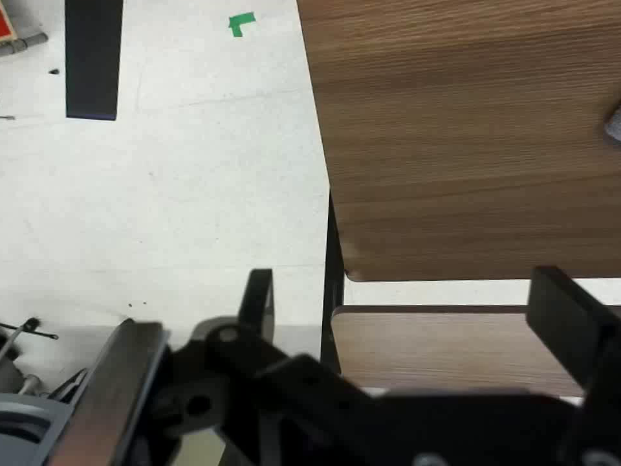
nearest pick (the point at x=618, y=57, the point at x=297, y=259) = the point at x=618, y=57
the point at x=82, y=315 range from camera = 2.20 meters
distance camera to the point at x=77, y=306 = 2.17 meters
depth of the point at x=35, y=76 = 1.57 meters
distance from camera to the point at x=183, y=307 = 2.02 meters
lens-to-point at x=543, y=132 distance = 0.58 meters
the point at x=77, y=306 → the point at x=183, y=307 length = 0.53 meters
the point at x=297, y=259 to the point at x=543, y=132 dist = 1.24 meters
